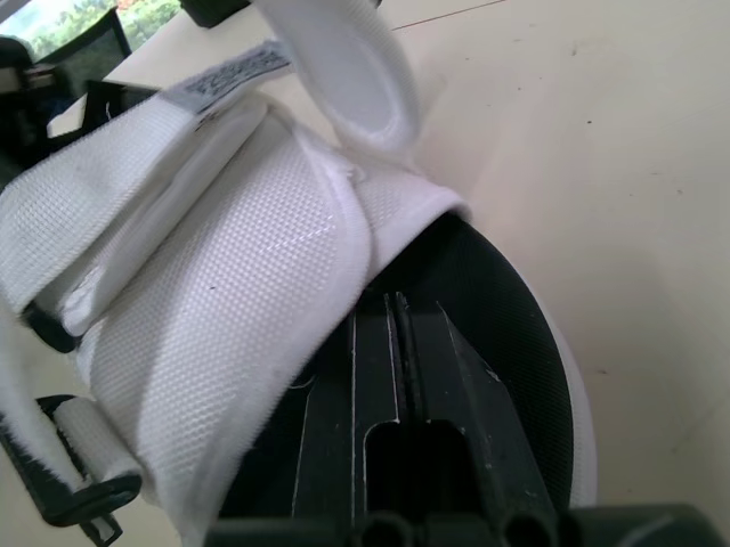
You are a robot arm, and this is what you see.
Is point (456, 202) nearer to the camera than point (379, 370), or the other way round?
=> Point (379, 370).
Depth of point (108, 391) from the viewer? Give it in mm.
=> 84 millimetres.
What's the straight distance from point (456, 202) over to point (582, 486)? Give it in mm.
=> 64 millimetres.
